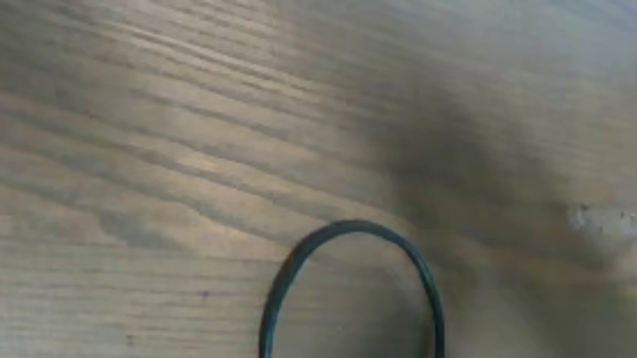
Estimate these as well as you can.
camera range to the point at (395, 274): 37 cm.
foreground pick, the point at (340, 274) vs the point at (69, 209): The point at (69, 209).
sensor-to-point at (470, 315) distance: 40 cm.
